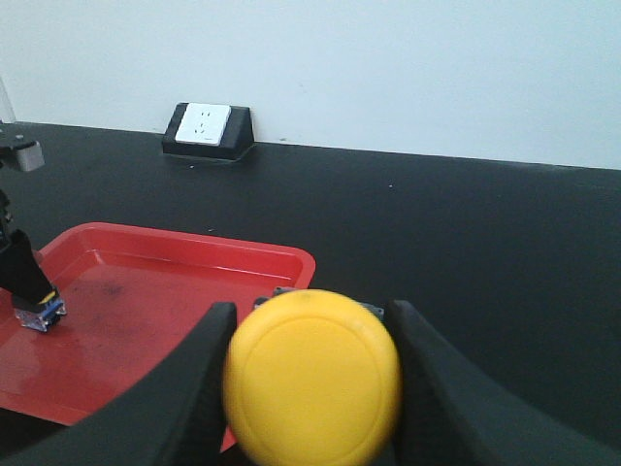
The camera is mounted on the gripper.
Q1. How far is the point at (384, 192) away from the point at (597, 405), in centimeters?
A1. 40.3 cm.

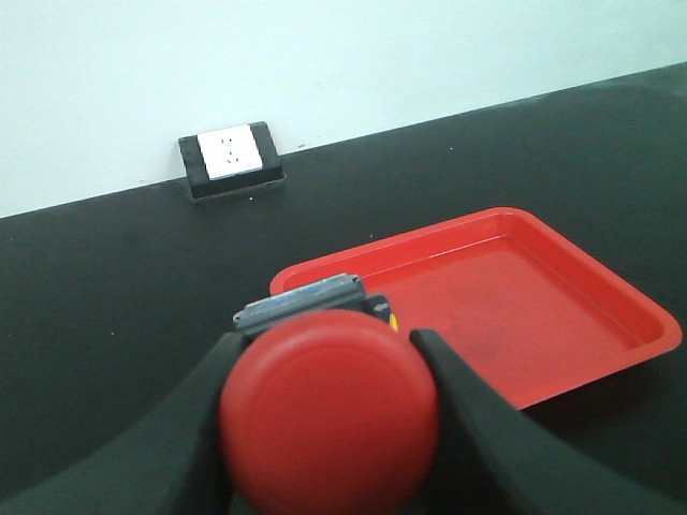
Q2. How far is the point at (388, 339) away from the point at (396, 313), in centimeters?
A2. 47.6 cm.

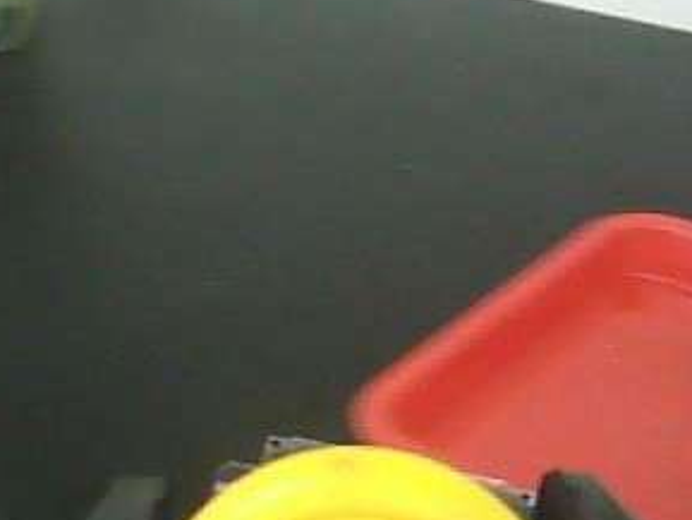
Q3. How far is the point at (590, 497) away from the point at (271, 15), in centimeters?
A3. 104.8 cm.

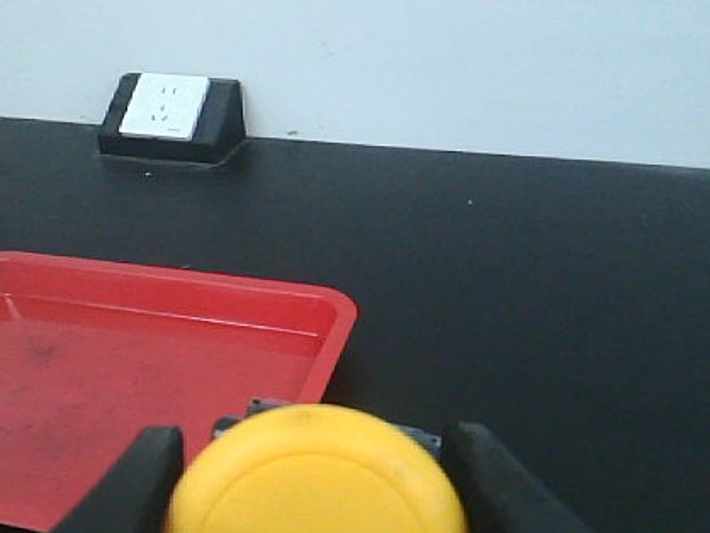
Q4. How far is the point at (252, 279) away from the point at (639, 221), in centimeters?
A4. 37.6 cm.

